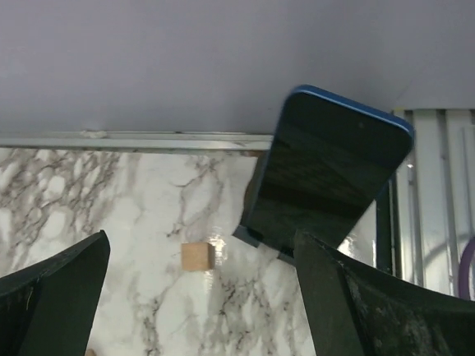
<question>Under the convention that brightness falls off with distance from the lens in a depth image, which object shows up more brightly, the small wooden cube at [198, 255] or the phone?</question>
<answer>the phone</answer>
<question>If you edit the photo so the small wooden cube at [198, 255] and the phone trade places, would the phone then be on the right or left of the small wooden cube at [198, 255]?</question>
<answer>left</answer>
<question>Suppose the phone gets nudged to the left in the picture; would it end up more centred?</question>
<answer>yes</answer>
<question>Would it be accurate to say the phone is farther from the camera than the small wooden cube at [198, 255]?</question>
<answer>no</answer>
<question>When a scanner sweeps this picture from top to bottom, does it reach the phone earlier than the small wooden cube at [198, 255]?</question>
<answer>yes</answer>
